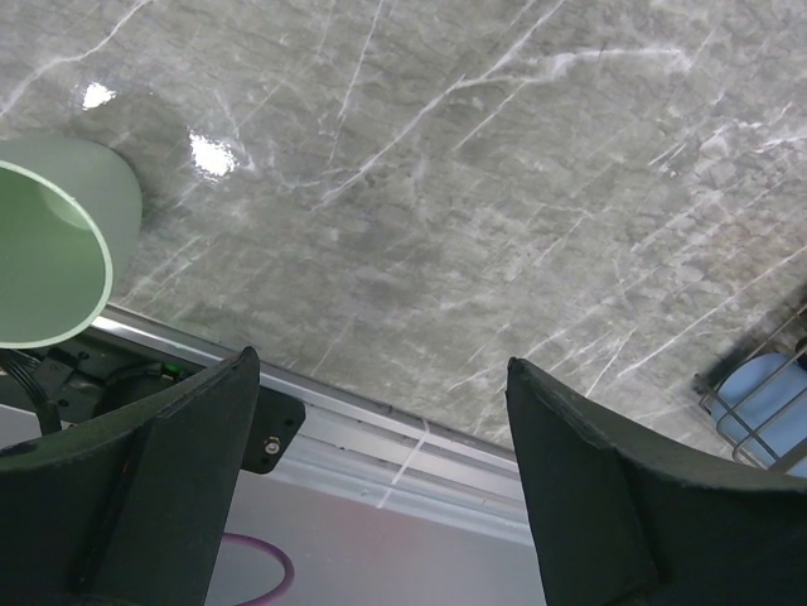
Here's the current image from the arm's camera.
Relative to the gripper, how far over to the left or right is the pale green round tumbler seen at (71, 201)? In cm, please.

Left: 11.6 cm

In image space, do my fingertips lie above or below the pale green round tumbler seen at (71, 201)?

Below

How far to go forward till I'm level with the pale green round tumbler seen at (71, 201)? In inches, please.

2.4 in

